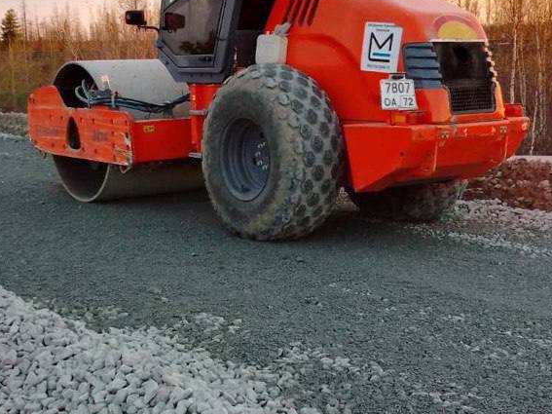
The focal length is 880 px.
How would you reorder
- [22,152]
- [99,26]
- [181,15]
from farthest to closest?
[99,26]
[22,152]
[181,15]

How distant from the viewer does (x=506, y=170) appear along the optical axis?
30.0 feet

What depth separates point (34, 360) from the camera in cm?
452

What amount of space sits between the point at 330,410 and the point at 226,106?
3753mm

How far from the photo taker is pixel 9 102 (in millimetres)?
29231

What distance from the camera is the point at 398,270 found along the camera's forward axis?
6307 mm

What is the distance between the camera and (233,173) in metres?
7.48

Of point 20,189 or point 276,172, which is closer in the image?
point 276,172

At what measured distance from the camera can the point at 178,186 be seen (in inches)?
363

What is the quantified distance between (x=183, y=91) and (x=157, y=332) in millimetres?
4311

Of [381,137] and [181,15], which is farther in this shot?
[181,15]

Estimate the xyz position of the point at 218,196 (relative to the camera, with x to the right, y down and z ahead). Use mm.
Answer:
(-492, -90, 7450)

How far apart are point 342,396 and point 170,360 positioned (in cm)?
93

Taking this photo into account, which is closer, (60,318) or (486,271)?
(60,318)

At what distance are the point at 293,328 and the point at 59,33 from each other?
3314 cm

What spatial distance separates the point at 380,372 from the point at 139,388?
122 centimetres

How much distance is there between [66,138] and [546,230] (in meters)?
4.75

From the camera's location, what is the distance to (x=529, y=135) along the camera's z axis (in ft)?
64.7

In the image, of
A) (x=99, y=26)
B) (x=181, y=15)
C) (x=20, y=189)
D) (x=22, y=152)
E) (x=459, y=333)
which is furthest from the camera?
(x=99, y=26)

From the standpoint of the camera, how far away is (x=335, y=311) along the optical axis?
5.39 meters

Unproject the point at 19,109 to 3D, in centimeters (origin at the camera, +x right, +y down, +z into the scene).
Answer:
(-826, -314, 2803)

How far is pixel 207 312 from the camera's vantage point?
5.43 meters

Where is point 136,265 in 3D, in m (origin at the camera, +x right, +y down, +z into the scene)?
(-1.06, 0.44, 6.58)
